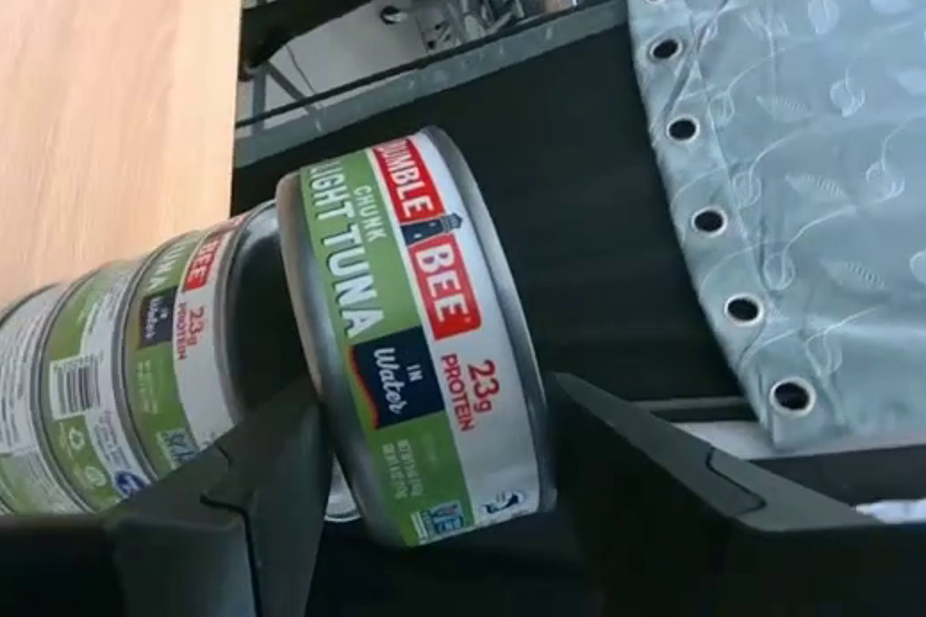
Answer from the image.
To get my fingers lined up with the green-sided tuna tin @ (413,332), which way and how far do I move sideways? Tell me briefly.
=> 0.7 cm to the left, roughly.
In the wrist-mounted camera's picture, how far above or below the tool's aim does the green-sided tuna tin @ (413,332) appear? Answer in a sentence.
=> That's 1.9 cm up, gripper frame.
